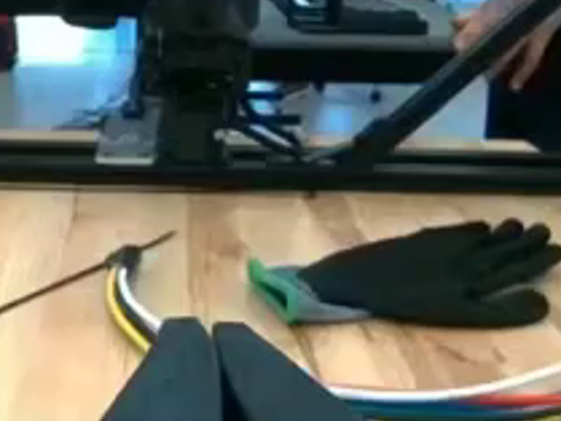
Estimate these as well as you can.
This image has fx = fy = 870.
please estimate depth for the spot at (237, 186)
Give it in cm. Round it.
About 83 centimetres from the camera.
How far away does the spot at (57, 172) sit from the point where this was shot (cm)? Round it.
About 81 centimetres.
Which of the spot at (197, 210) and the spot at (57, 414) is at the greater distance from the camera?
The spot at (197, 210) is deeper.
